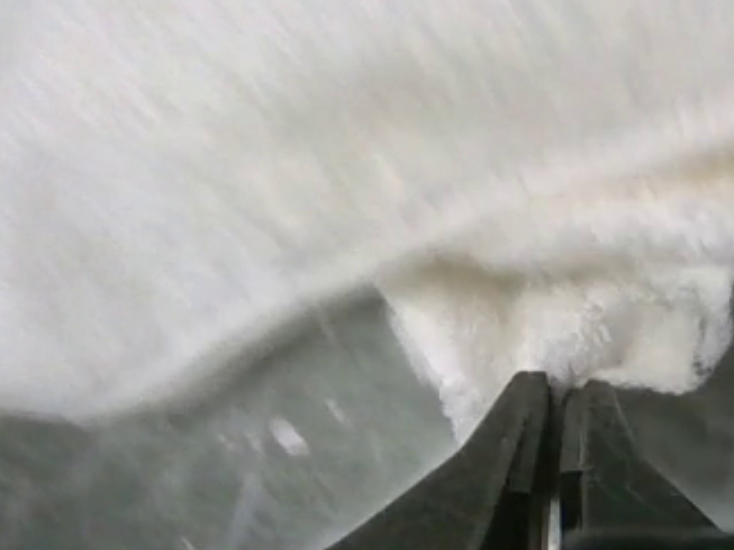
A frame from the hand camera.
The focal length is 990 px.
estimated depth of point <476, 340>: 16.1 cm
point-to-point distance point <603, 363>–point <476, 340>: 2.2 cm
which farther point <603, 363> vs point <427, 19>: point <603, 363>
